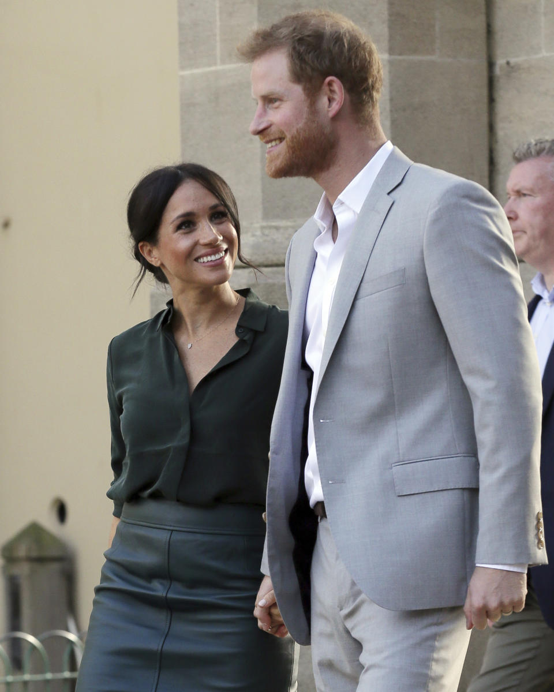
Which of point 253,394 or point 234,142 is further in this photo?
point 234,142

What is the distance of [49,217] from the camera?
13258mm

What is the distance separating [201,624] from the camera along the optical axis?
687 cm

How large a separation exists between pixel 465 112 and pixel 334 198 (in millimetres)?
4188

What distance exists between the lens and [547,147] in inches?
317

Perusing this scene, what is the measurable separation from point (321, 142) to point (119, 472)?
6.90ft

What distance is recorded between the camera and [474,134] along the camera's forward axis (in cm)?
999

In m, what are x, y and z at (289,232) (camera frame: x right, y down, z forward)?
(0.05, -0.42, 9.60)

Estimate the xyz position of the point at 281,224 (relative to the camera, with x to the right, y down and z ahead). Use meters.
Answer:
(0.02, -0.46, 9.64)

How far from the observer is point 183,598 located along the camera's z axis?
688 cm

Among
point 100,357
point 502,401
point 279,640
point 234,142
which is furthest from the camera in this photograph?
point 100,357

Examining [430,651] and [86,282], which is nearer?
[430,651]

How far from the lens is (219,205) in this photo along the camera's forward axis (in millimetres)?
7441

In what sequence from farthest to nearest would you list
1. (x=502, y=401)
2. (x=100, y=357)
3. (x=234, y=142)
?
1. (x=100, y=357)
2. (x=234, y=142)
3. (x=502, y=401)

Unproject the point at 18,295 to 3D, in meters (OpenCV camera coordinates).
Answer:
(-1.37, -0.27, 13.66)

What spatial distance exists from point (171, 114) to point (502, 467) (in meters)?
6.84

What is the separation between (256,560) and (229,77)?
3.49 meters

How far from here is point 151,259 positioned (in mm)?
7605

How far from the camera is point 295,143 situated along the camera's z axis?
5.75 meters

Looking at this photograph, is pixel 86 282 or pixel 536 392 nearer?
pixel 536 392

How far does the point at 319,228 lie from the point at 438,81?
12.3 feet

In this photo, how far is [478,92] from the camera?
32.9ft

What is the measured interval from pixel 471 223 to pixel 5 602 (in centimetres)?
792
